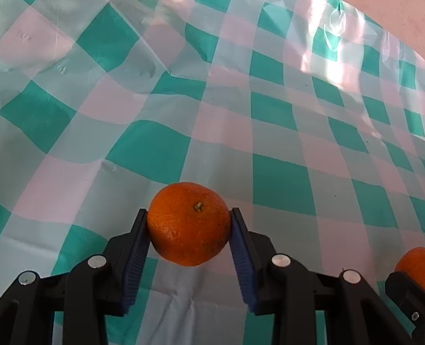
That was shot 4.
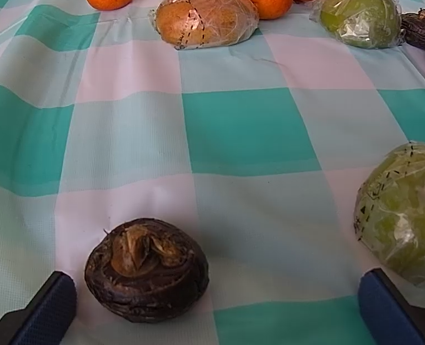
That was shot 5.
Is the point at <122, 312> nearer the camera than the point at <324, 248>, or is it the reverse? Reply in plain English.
Going with the point at <122, 312>.
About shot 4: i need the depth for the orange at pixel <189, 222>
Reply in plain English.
The depth is 10.2 cm.
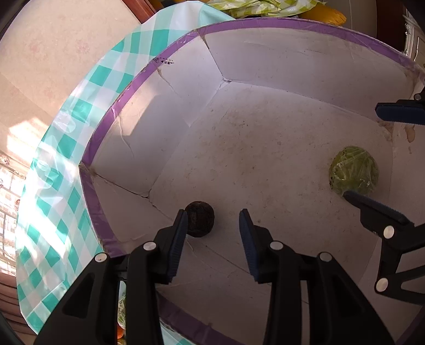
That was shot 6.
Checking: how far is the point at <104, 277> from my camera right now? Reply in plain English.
It's about 5.2 cm away.
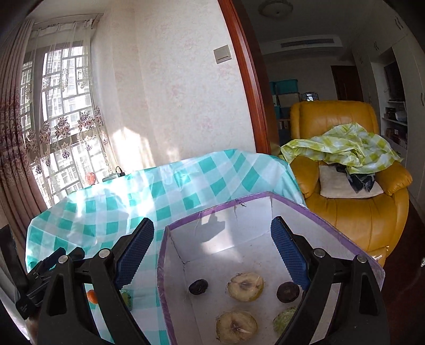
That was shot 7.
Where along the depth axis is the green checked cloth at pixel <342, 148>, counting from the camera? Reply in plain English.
Close to 76.2 cm.
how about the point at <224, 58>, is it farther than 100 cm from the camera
No
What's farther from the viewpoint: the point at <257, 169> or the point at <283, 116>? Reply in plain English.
Looks like the point at <283, 116>.
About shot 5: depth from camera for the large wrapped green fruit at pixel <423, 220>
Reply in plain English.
About 10.3 cm from the camera.
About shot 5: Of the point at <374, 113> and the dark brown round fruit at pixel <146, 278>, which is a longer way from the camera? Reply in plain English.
The point at <374, 113> is the more distant one.
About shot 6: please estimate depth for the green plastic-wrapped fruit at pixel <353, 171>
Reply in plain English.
Approximately 11.6 cm.
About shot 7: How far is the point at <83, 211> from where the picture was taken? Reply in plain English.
I'd estimate 54.0 cm.
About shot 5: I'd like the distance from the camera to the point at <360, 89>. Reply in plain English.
Close to 18.3 cm.
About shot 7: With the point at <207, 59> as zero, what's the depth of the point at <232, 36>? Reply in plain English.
Looks like -13.7 cm.
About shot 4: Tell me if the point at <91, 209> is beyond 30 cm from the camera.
No
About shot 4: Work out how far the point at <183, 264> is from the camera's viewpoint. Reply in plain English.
About 10.8 cm from the camera.
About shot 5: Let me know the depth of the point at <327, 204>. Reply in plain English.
Looks like 13.3 cm.
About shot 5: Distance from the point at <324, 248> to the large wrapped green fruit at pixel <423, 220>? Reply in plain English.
It comes to 3.8 cm.
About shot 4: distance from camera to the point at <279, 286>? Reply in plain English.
I'd say 7.4 cm.
